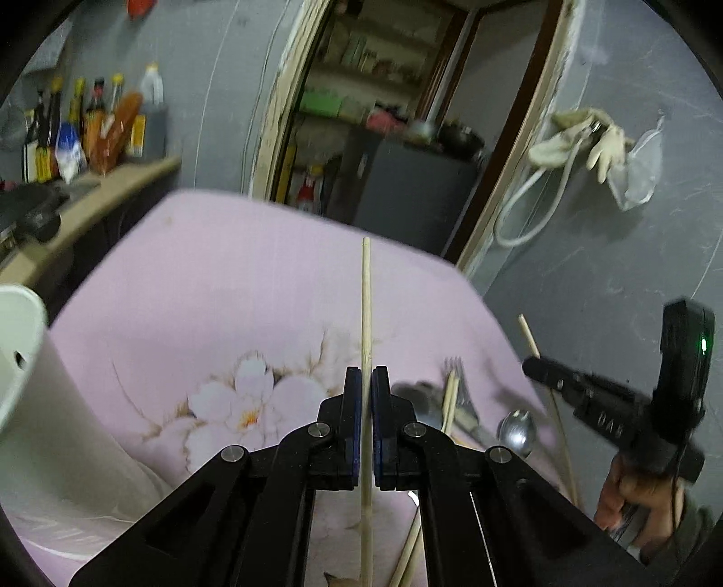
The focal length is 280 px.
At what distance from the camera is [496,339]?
12.10 inches

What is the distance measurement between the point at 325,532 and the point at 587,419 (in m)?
0.171

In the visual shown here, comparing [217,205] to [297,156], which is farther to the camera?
[297,156]

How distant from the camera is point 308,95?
1340 millimetres

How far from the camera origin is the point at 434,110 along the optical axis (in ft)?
4.948

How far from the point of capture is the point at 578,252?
60.6cm

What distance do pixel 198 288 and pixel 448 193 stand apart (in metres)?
1.161

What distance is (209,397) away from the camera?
0.153m

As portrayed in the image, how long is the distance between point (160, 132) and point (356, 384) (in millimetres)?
718

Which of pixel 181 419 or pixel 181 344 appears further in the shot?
pixel 181 344

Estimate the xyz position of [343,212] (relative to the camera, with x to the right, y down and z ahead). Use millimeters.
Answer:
(-97, -440, 1282)

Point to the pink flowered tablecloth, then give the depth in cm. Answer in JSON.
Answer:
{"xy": [226, 289], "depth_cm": 22.8}

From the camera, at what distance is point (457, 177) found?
108.7cm

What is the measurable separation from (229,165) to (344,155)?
88.9cm

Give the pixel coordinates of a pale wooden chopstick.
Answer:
(366,307)

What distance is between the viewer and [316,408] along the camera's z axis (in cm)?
17.6

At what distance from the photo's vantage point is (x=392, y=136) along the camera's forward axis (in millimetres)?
953

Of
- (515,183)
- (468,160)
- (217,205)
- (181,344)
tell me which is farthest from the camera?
(468,160)

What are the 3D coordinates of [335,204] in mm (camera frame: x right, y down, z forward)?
(-155, -550, 1450)

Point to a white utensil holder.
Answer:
[18, 343]
